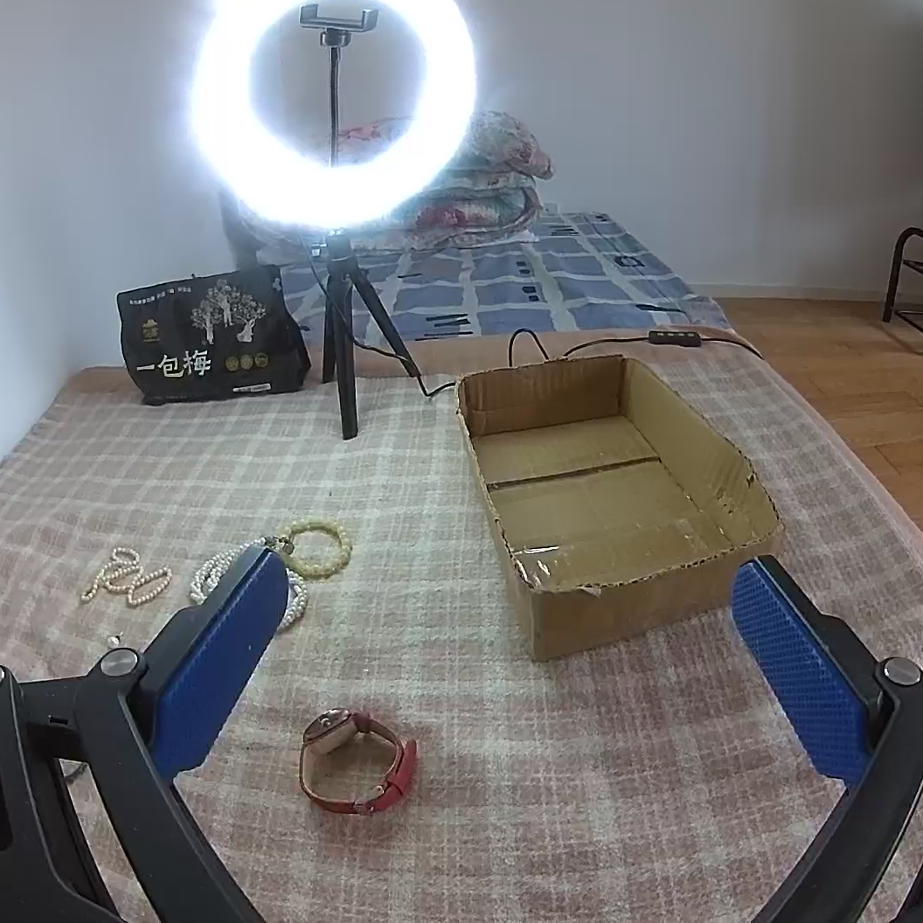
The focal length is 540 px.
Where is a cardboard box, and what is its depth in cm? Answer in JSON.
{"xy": [624, 510], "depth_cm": 39.2}
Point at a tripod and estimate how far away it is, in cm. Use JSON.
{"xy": [348, 277], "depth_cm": 51.5}
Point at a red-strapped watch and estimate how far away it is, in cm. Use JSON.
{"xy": [337, 727], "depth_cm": 22.9}
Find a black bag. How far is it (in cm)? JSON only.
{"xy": [202, 336], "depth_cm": 55.7}
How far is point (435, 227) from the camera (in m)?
1.21
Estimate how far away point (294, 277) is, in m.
1.10
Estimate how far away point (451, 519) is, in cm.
39.8
